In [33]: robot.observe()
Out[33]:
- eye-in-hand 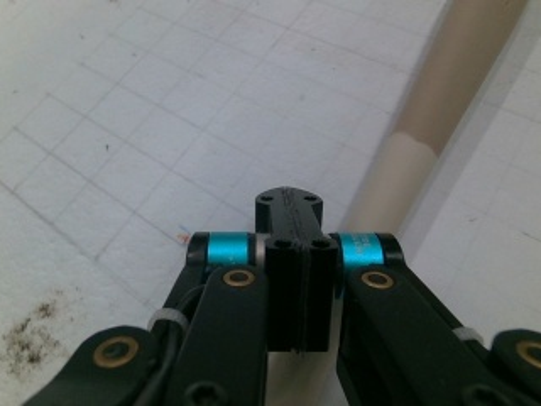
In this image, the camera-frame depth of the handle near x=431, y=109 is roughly 128 mm.
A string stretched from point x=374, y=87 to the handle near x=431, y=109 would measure 22 mm.
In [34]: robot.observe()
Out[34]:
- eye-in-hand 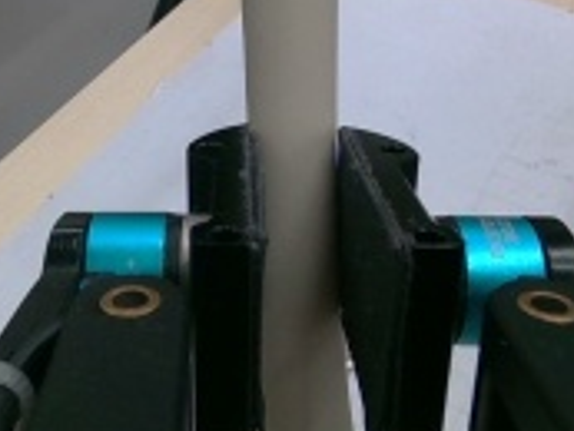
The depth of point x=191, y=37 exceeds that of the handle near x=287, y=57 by 540 mm.
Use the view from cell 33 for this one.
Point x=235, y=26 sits 158 mm from the camera.
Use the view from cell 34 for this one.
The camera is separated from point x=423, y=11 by 644 mm.
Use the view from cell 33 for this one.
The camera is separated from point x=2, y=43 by 169 mm.
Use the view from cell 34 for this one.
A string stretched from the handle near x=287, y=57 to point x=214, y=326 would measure 37 mm.
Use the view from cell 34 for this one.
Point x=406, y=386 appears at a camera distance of 81 mm.
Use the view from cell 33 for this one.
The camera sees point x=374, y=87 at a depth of 138 mm.
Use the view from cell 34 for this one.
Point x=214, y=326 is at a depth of 79 mm.
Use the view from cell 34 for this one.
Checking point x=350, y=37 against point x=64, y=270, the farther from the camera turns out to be point x=350, y=37.
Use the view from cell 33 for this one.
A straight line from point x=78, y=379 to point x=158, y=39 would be 150 mm long.
